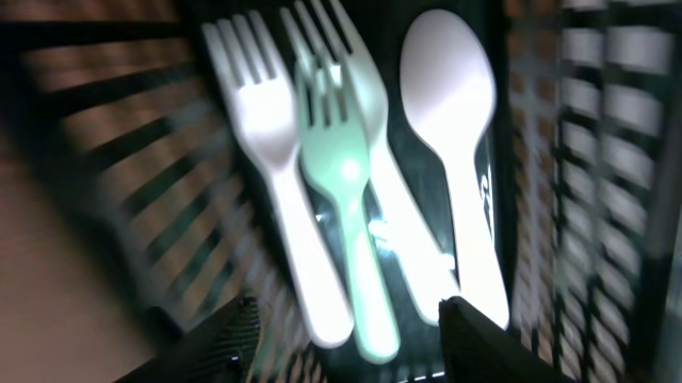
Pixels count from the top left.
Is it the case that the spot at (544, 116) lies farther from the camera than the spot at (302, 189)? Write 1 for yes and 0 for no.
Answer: 0
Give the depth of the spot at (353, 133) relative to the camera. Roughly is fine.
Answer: About 0.14 meters from the camera.
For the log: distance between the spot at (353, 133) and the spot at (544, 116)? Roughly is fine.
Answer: 0.07 meters
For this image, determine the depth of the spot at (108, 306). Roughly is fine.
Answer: That's 0.19 meters.
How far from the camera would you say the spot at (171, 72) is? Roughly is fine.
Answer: 0.10 meters from the camera.
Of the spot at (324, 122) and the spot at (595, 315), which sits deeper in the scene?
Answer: The spot at (324, 122), by depth.
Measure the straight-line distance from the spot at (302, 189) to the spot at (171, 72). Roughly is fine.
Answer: Close to 0.07 meters.
